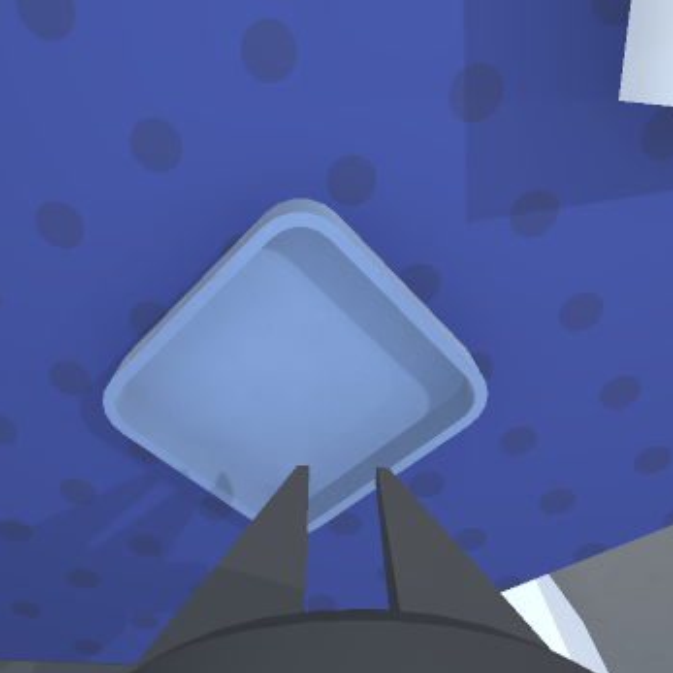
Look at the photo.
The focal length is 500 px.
The tray seen at [295, 369] lies roughly 5.4 centimeters from the fingertips.
Measured along the approach axis, the fingertips are short of the point at [332, 392] by 5.3 centimeters.
Measured sideways from the fingers, the position of the point at [652, 375] is 10.9 centimeters right.
Aligning the TCP with the point at [390, 437] requires a shift to the right.
The approach depth from the fingertips to the point at [652, 375] is about 5.9 centimeters.
